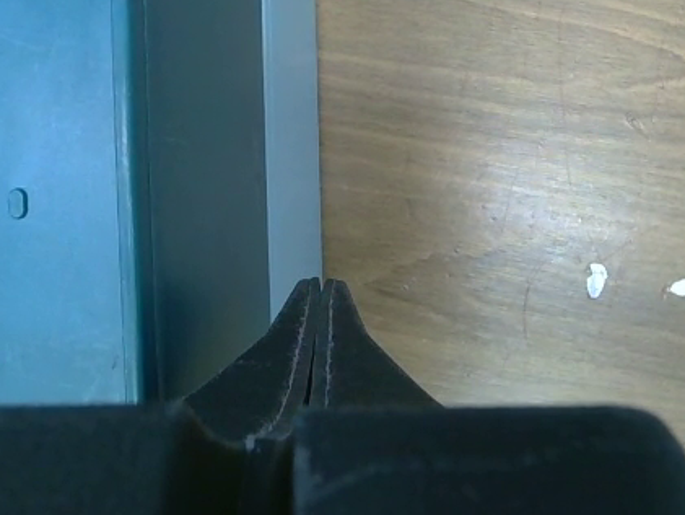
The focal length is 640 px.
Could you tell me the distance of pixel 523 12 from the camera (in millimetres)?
241

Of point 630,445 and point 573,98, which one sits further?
point 573,98

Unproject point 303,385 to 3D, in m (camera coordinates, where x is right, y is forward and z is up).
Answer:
(-0.005, 0.088, -0.017)

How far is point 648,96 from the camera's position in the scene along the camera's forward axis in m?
0.24

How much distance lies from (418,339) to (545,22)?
0.14 meters

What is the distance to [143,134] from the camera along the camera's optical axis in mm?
104

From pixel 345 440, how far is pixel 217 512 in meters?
0.02

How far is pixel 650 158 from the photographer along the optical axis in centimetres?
24.1

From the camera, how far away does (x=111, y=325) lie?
10.5 cm

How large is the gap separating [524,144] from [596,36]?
1.93 inches

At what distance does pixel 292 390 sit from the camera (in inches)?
3.38

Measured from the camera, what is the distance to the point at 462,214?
0.25 m

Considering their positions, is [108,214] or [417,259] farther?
[417,259]

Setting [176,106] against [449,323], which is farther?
[449,323]

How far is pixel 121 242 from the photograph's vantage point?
0.10 m

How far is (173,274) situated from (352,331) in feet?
0.11

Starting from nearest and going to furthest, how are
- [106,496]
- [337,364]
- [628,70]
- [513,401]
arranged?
[106,496] < [337,364] < [628,70] < [513,401]

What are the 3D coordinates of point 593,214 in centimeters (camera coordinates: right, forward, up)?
(9.8, 24.6, 1.7)

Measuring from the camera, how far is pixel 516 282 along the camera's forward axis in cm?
25.4

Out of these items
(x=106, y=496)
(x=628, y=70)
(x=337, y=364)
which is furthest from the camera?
(x=628, y=70)

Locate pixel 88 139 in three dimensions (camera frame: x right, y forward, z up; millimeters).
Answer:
(-41, 103, 19)

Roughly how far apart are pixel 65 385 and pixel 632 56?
226mm

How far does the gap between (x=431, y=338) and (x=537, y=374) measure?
44 millimetres
